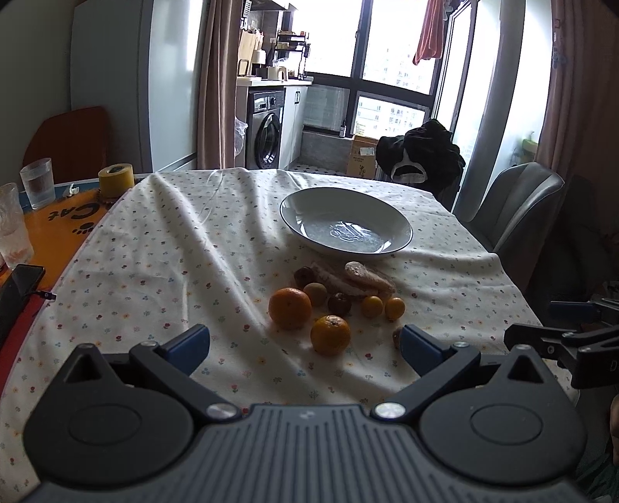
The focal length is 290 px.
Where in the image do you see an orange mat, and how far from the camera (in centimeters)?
(66, 228), 38.7 centimeters

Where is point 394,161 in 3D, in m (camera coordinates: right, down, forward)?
(0.441, -0.470, 1.311)

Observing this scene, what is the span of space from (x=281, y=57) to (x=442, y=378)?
3167 millimetres

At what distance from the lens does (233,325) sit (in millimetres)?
283

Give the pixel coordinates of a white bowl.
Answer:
(346, 220)

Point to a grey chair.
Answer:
(514, 209)

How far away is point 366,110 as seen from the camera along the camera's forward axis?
2.67 m

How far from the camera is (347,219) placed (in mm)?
489

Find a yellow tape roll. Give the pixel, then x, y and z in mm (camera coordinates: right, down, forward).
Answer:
(116, 181), at (-384, -156, 479)

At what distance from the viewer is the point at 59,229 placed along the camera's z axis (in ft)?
1.25

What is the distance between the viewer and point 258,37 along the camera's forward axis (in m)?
2.13

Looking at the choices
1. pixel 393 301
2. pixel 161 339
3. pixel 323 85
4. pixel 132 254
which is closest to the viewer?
pixel 161 339

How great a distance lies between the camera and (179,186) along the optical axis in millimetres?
546

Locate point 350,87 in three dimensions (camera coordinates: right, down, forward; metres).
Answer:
(0.460, -1.727, 2.531)

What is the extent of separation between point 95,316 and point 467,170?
159.3 cm

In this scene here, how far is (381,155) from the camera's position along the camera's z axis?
1.33 metres

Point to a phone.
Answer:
(18, 286)

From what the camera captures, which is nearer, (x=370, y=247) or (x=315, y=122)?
(x=370, y=247)

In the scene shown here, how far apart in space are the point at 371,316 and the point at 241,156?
1.63 m

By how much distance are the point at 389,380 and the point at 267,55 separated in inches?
121.17

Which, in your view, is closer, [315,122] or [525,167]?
[525,167]

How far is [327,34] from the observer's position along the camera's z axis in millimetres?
2278
